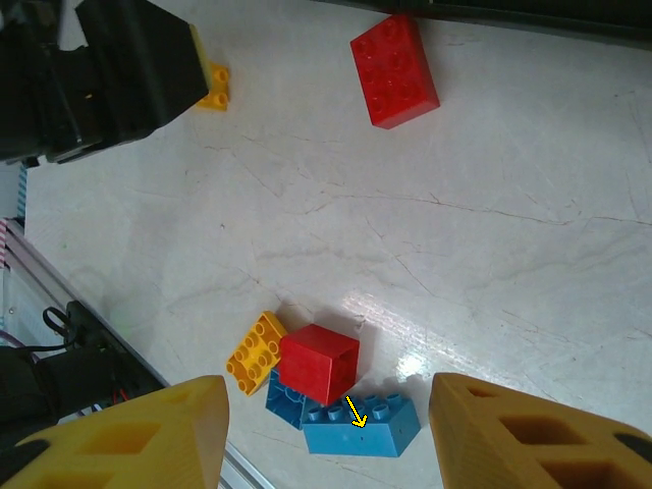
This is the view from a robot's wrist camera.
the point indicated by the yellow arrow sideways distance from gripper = 2 cm right
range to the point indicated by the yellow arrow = 22 cm
